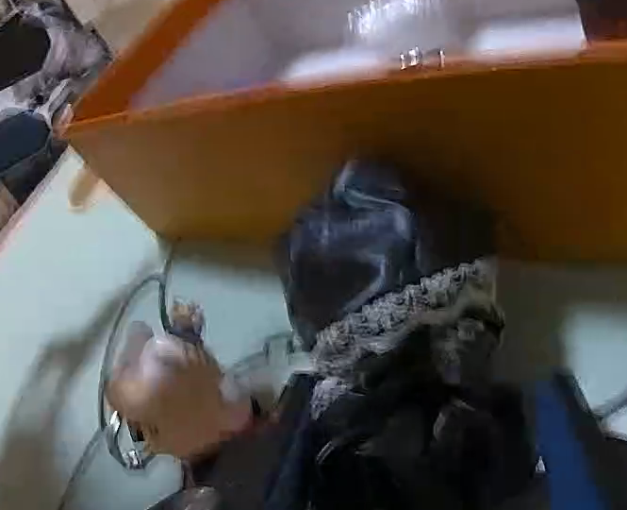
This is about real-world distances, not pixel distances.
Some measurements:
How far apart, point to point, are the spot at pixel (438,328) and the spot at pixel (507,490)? 3.7 centimetres.
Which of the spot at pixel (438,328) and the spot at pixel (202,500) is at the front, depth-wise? The spot at pixel (202,500).
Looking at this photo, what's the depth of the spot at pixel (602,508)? 6.8 centimetres.
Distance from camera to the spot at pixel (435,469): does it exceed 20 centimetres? No.
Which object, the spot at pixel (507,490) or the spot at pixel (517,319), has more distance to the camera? The spot at pixel (517,319).
